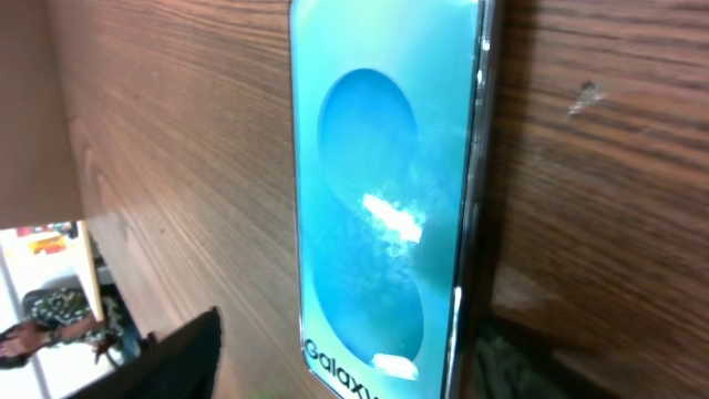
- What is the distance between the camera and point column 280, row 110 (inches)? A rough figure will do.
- It's 6 in away.
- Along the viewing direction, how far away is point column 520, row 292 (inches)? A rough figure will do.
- Depth: 3 in.
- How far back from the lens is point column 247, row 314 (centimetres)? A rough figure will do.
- About 21 cm.
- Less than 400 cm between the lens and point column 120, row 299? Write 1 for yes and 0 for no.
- 1
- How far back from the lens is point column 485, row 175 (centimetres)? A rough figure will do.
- About 9 cm.
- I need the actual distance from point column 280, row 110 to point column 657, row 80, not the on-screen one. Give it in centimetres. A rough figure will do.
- 12 cm or so.
